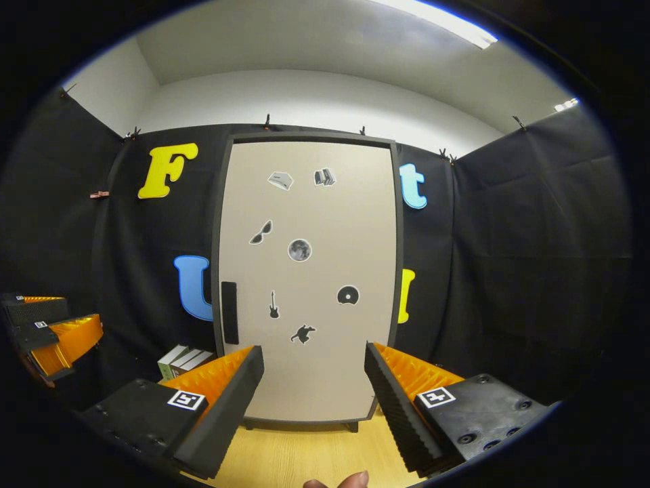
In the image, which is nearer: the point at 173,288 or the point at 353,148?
the point at 353,148

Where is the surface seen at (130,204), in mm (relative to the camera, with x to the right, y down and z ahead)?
(-896, -221, 687)

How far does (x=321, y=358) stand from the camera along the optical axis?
40.5 centimetres

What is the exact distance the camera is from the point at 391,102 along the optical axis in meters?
1.230

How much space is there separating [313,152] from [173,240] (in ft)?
2.360

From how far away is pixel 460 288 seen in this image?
0.935 meters

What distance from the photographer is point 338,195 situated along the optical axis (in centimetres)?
44.3

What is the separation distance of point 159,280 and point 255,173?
72.2 centimetres

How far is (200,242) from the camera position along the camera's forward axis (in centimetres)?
79.2

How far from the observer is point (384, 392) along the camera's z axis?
9.2 centimetres

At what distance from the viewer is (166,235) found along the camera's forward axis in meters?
0.752

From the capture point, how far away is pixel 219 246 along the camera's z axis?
0.410 m

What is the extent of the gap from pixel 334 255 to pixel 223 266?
0.228 m

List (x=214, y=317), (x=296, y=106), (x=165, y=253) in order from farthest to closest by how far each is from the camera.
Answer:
(x=296, y=106)
(x=165, y=253)
(x=214, y=317)

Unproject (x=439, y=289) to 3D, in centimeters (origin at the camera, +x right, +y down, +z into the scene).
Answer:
(61.3, 26.6, 102.4)

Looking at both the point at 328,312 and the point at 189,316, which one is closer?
the point at 328,312

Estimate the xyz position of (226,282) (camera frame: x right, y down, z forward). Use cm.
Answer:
(-19.5, 8.6, 39.4)

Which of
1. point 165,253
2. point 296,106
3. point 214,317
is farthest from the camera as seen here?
point 296,106

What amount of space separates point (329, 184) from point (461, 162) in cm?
113.5

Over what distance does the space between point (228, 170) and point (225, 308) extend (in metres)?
0.339

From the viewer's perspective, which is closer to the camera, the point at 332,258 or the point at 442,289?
the point at 332,258

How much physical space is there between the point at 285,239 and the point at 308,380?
36.1 centimetres

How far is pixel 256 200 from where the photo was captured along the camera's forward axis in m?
0.428
